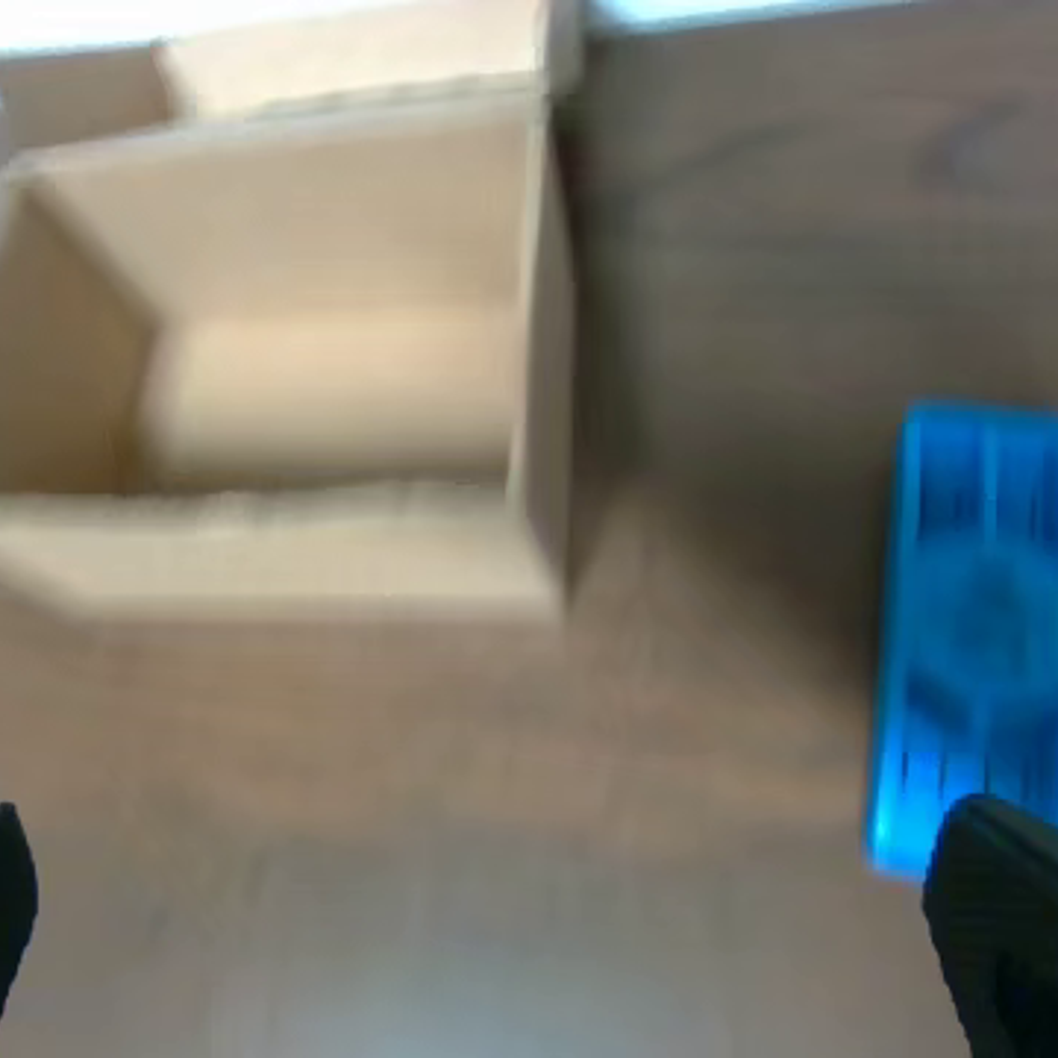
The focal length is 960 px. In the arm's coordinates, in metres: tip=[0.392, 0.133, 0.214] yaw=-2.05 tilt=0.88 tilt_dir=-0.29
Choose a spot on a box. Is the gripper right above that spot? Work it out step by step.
Box: at (248, 421)
Where the gripper would land: (628, 932)
Offset right in the image ~ -0.143 m
Offset up in the image ~ 0.193 m
Image right, in the arm's axes = (cos(yaw), sin(yaw)) = (cos(-2.05), sin(-2.05)) = (-0.461, -0.887)
Image up, in the arm's axes = (-sin(yaw), cos(yaw)) = (0.887, -0.461)
Move = offset right * image right + offset up * image up = -0.143 * (-0.461, -0.887) + 0.193 * (0.887, -0.461) = (0.237, 0.038) m
Target = tip + move = (0.392, 0.133) + (0.237, 0.038) = (0.629, 0.171) m
Length of the move = sqrt(0.237**2 + 0.038**2) = 0.240 m
Lined up (within 0.02 m)? 0.240 >= 0.02, so no
